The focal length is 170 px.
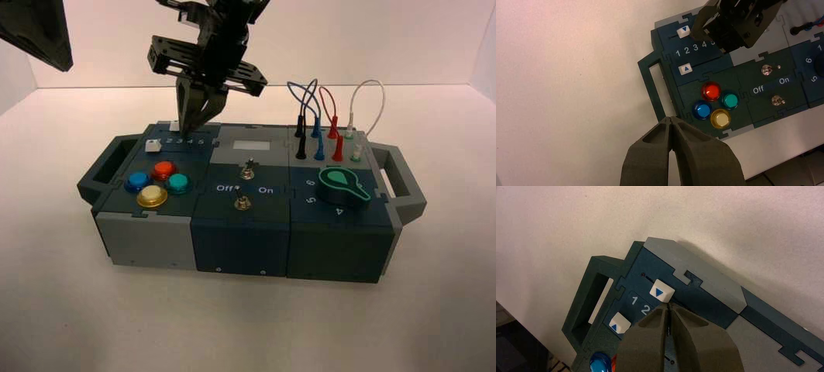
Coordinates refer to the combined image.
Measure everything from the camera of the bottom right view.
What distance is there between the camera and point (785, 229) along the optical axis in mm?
176

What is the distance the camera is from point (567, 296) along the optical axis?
33.0 centimetres

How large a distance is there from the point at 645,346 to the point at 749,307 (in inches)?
3.66

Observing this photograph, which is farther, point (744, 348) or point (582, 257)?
point (582, 257)

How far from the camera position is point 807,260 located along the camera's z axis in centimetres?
17.4

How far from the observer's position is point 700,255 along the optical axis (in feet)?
0.708

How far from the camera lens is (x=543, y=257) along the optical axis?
338 millimetres

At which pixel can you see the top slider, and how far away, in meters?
(662, 292), 0.136 meters

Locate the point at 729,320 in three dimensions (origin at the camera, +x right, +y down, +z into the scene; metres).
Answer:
(0.058, 0.033, 0.132)

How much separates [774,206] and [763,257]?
5.4 cm

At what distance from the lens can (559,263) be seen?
32.3 cm

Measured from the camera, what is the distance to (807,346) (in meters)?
0.115

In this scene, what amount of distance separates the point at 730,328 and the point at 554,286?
34.7cm

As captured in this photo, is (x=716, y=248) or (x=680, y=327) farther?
(x=716, y=248)

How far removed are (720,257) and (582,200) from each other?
0.795 ft

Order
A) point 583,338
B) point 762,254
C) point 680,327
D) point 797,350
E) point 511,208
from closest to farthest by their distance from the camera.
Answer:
point 680,327 < point 797,350 < point 762,254 < point 583,338 < point 511,208

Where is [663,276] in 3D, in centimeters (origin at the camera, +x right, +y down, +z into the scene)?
(0.5, -0.3, 14.7)

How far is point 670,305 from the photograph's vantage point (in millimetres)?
127
